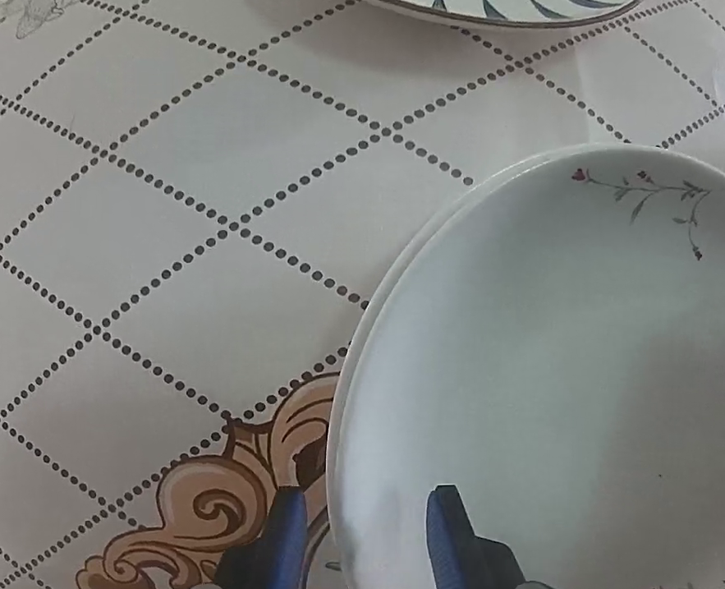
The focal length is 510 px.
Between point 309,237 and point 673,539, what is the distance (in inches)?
6.92

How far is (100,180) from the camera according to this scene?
165 millimetres

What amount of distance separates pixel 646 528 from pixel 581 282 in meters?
0.096

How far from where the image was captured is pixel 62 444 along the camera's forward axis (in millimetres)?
158

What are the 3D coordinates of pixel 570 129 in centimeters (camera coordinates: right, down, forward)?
(7.8, -6.5, 17.3)

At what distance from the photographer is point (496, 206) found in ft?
0.428

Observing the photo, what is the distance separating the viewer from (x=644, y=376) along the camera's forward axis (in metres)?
0.157

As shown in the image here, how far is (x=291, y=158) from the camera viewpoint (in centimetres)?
16.8

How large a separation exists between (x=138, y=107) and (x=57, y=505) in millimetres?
154

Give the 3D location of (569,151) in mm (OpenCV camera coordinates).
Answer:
(57, -42, 130)

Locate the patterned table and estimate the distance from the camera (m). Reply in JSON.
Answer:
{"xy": [112, 219], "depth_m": 0.164}

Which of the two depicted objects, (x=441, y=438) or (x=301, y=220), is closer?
(x=441, y=438)

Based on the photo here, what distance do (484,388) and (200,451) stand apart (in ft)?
0.318

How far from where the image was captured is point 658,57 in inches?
7.03

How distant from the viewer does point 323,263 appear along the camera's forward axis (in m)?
0.166

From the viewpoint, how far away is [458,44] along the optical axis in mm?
174

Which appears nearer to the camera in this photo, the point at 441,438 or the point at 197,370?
the point at 441,438
